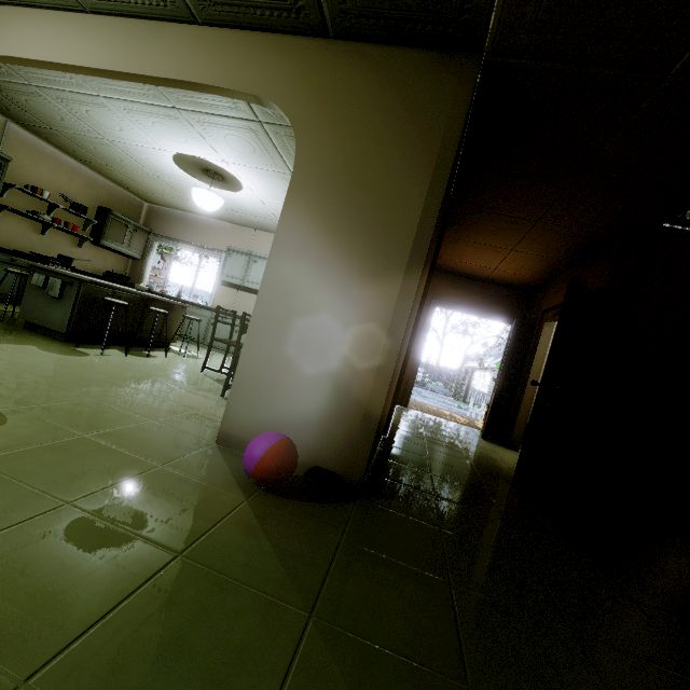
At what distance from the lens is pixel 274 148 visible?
155 inches

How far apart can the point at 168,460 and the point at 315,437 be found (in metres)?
0.83

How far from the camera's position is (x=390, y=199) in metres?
2.17

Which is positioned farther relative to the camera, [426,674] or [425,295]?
[425,295]

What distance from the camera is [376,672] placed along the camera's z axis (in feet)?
3.22

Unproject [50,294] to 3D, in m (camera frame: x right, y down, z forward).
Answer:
(-3.35, -0.57, 3.92)

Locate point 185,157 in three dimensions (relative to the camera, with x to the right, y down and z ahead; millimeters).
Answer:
(-2256, -2654, 4895)

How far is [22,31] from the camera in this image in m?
2.81

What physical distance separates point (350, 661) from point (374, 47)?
3.11 m

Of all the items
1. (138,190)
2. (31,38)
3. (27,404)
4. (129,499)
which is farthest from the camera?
(138,190)

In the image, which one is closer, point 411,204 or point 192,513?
point 192,513

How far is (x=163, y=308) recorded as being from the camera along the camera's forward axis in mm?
5301

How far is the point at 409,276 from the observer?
212 cm

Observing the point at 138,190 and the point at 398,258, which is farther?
the point at 138,190

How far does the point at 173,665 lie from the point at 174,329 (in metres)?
5.47

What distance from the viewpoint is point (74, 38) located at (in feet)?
8.88

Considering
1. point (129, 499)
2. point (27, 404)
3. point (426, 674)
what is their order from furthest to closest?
point (27, 404)
point (129, 499)
point (426, 674)

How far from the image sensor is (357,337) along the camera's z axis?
2.16 meters

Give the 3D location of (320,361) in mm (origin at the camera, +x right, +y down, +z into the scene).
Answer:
(-154, 106, 2195)

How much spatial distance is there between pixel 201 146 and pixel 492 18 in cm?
369

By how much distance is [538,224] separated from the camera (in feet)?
13.0

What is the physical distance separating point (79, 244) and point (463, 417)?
8973mm

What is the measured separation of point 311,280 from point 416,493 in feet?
5.41
